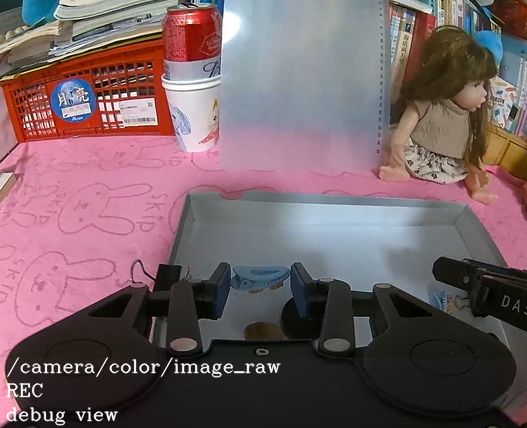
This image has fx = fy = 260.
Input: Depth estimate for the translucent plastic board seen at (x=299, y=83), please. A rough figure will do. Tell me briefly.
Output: Around 0.28 meters.
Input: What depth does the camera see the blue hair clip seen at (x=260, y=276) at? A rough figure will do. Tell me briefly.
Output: Depth: 0.16 meters.
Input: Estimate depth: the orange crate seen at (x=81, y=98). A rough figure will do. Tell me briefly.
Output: 0.31 meters, roughly.
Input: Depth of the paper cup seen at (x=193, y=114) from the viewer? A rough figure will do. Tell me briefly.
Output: 0.28 meters from the camera.
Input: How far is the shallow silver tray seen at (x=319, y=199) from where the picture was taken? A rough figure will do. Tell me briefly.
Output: The shallow silver tray seen at (x=319, y=199) sits about 0.22 meters away.
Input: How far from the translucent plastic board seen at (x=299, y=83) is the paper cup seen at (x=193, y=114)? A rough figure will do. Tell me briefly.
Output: ~0.13 meters
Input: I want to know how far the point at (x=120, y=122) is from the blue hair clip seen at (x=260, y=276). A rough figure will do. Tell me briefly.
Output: Around 0.34 meters, point to point.
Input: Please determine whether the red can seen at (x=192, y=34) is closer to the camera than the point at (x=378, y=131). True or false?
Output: true
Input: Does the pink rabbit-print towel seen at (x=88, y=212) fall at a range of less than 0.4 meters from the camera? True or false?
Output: true
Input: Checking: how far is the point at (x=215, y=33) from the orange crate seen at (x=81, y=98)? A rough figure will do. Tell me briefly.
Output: About 0.25 meters.
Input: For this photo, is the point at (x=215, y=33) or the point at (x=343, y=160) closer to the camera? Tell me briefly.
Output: The point at (x=215, y=33) sits closer.
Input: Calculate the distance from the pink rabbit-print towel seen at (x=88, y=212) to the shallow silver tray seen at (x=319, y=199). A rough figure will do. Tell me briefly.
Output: Somewhere around 0.23 meters.
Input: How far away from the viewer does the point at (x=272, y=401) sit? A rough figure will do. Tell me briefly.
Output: 0.04 meters from the camera.
